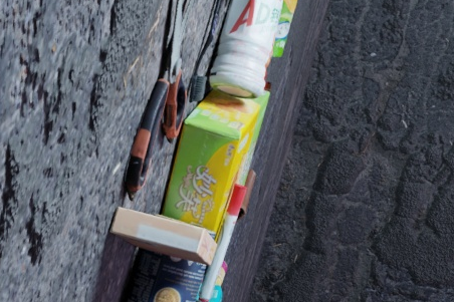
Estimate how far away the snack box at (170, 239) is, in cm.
90.4
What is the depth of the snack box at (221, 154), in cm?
114.2
